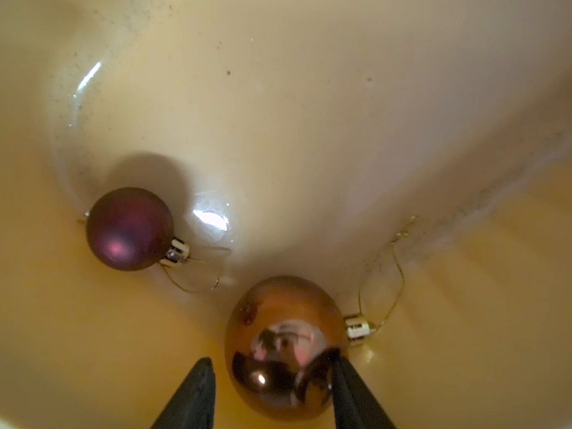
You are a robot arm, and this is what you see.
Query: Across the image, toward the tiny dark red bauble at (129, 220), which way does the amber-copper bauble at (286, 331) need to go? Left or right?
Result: left
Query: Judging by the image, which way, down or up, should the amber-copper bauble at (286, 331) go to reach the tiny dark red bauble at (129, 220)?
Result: up
